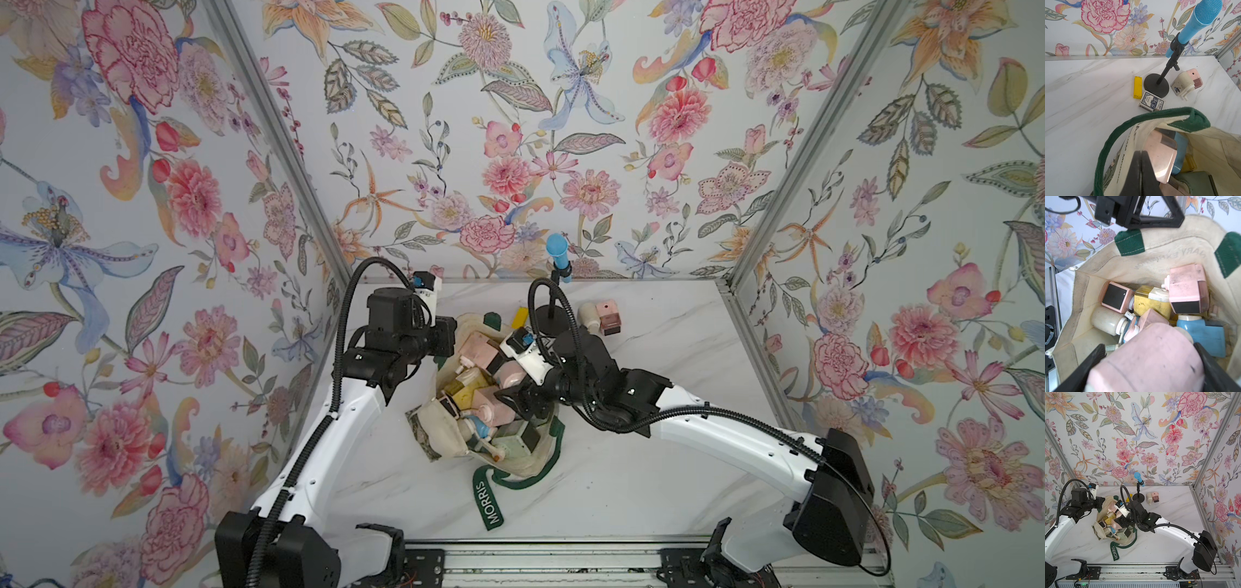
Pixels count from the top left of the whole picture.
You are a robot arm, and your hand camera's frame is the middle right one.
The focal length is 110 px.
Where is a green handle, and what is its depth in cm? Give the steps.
Location: (1129, 242)
Edges: (1116, 245), (1142, 239)
Apparent span = √((1142 − 1116)² + (245 − 239)²) = 27 px
Real span ≈ 3.9 cm
Depth = focal length × real span / apparent span = 110 × 3.9 / 27 = 15.9 cm
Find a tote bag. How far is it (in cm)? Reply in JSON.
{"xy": [1097, 267], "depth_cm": 17.7}
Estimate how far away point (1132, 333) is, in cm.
19.1
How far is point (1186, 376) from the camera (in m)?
0.061
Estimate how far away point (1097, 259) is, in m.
0.165
